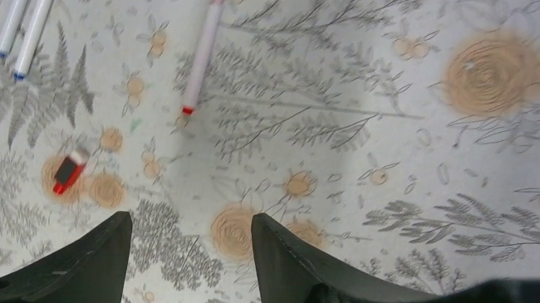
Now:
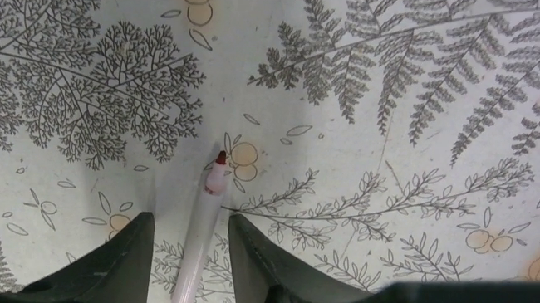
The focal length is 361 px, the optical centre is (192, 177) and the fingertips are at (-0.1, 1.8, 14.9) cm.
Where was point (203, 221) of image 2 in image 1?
[206, 33]
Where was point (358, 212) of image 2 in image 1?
[311, 25]
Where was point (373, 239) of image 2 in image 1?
[324, 48]
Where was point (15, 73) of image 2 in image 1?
out of view
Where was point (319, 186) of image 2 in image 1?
[284, 5]
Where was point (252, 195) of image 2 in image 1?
[242, 14]
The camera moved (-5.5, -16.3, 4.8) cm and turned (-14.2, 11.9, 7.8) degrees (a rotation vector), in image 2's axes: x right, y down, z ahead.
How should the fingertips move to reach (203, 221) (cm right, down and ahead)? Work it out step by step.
Match in image 1: (206, 33)
Lens distortion: small
Without the rotation = (206, 33) rotated by (14.2, -11.9, -7.8) degrees = (97, -85)
Shift in y = -85 − 221 = -306 px
Pixels from centre = -85 − 177 = -262 px
Depth = (focal length × move down − pixels from centre × move ahead) ÷ shift = (361 × (-16.3) − (-262) × 4.8) ÷ (-306) = (-5884.3 − (-1257.6)) ÷ (-306) = -4626.7 ÷ (-306) = 15.1 cm
Right of the camera = (x − centre x) × depth ÷ focal length = (203 − 192) × 15.1 ÷ 361 = 0.5 cm
Down from the camera = (y − centre y) × depth ÷ focal length = (221 − 177) × 15.1 ÷ 361 = 1.8 cm
From the fingertips = (right, down, depth) − fingertips = (0.5, 1.8, 15.1) − (-0.1, 1.8, 14.9) = (0.6, 0.0, 0.2) cm
Between the fingers? yes
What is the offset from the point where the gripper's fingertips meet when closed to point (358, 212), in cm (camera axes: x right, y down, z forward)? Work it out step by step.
Match in image 1: (311, 25)
Lens distortion: small
Without the rotation = (311, 25) rotated by (14.2, -11.9, -7.8) degrees = (214, -97)
Shift in y = -97 − 212 = -309 px
Pixels from centre = -97 − 177 = -274 px
Depth = (focal length × move down − pixels from centre × move ahead) ÷ shift = (361 × (-16.3) − (-274) × 4.8) ÷ (-309) = (-5884.3 − (-1315.2)) ÷ (-309) = -4569.1 ÷ (-309) = 14.8 cm
Right of the camera = (x − centre x) × depth ÷ focal length = (358 − 192) × 14.8 ÷ 361 = 6.8 cm
Down from the camera = (y − centre y) × depth ÷ focal length = (212 − 177) × 14.8 ÷ 361 = 1.4 cm
From the fingertips = (right, down, depth) − fingertips = (6.8, 1.4, 14.8) − (-0.1, 1.8, 14.9) = (6.9, -0.4, -0.1) cm
Between the fingers? no
